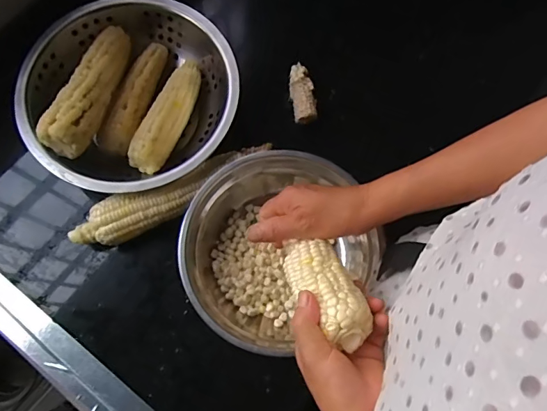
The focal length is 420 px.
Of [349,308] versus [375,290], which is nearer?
[349,308]

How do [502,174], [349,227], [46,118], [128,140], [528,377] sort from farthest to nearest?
[128,140] > [46,118] > [349,227] > [502,174] > [528,377]

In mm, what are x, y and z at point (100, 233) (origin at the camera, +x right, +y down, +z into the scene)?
(-203, 32, 497)

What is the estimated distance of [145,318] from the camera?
51.1 centimetres

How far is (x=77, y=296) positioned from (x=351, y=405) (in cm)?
36.3

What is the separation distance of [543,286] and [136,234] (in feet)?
1.450

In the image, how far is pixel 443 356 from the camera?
20.7 centimetres

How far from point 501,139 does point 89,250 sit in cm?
47.6

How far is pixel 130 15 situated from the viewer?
1.878ft

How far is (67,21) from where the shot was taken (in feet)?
1.803

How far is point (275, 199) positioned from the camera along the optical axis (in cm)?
42.5

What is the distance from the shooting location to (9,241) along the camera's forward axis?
541mm

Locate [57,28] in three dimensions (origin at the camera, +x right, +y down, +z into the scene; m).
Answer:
(-0.280, -0.229, 0.548)

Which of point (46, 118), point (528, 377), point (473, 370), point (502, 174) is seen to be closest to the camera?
point (528, 377)

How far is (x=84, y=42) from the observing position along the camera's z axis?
573mm

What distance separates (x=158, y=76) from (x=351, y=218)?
35.5 cm

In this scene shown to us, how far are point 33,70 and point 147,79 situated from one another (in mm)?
139

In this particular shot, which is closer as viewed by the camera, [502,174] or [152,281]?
[502,174]

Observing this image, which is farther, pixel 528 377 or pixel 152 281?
pixel 152 281

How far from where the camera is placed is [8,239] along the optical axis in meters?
0.541

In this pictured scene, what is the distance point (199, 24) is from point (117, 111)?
6.17 inches

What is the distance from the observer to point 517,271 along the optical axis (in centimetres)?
17.2

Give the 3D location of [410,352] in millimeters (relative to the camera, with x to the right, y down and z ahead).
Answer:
(83, 89, 257)
